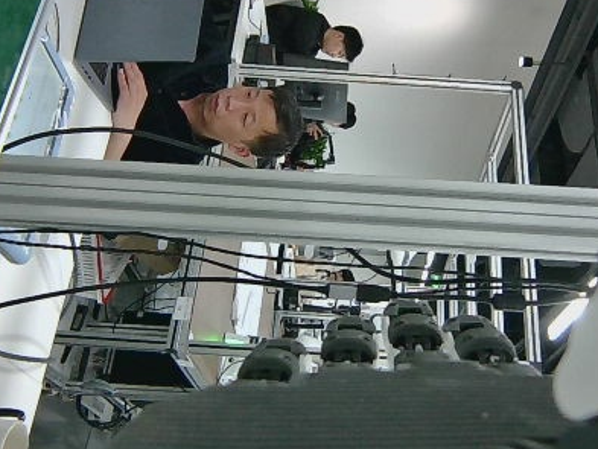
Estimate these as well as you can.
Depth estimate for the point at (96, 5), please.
Its depth is about 1.284 m.
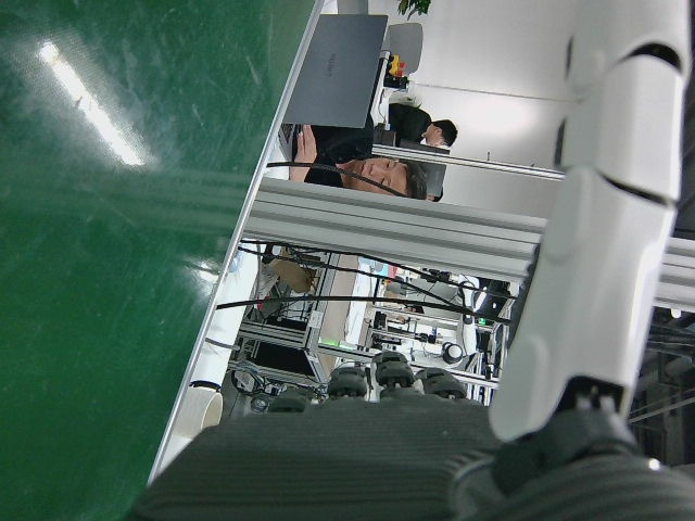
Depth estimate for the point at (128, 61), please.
Its depth is about 0.199 m.
